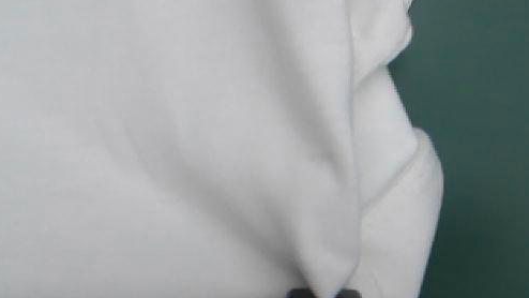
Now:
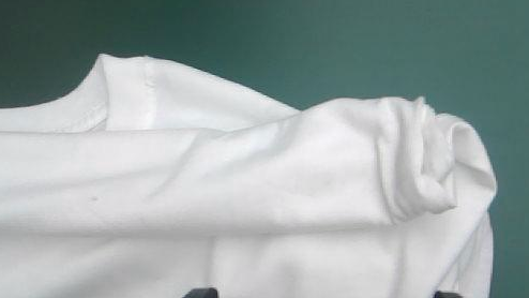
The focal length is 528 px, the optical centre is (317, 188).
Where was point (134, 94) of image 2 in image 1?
out of view
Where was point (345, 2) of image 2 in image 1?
out of view
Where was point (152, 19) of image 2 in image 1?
out of view
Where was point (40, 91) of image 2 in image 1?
out of view
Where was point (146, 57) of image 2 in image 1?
out of view
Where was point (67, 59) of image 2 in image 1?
out of view
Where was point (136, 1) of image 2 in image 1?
out of view
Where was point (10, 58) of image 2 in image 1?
out of view
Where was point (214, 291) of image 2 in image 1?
on the gripper
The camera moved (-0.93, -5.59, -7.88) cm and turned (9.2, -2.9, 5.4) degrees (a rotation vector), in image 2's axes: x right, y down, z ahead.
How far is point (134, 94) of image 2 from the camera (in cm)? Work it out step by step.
Same point in image 1: out of view, so can't triangulate
Estimated depth ≈ 27.2 cm
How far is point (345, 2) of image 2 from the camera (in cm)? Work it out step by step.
Same point in image 1: out of view, so can't triangulate
Estimated depth ≈ 26.9 cm
